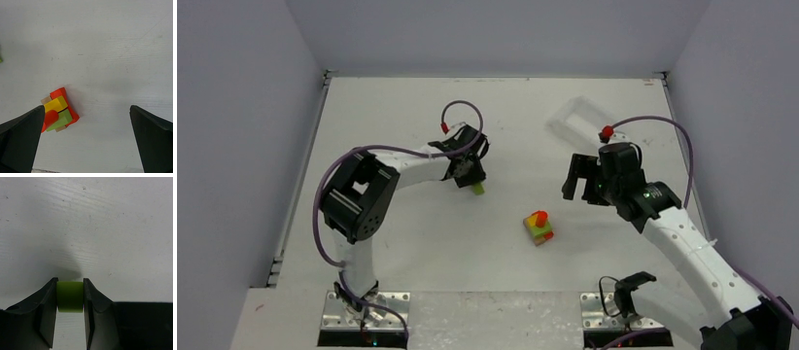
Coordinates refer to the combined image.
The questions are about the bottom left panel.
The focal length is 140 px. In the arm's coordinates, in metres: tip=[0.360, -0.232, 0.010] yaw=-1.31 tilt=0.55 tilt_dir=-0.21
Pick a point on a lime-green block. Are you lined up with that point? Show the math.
Lime-green block: at (70, 296)
Where the gripper would land: (69, 287)
Gap right in the picture ~ -0.004 m
Gap up in the picture ~ 0.003 m
Picture right, in the arm's axes = (cos(yaw), sin(yaw)) = (cos(-1.31), sin(-1.31)) = (0.258, -0.966)
Picture up, in the arm's axes = (-sin(yaw), cos(yaw)) = (0.966, 0.258)
Move = gap right * picture right + gap up * picture up = -0.004 * (0.258, -0.966) + 0.003 * (0.966, 0.258) = (0.002, 0.005) m
New position = tip + move = (0.360, -0.232) + (0.002, 0.005) = (0.362, -0.227) m
Length of the move = sqrt(0.002**2 + 0.005**2) = 0.005 m
Lined up (within 0.02 m)? 0.005 < 0.02, so yes
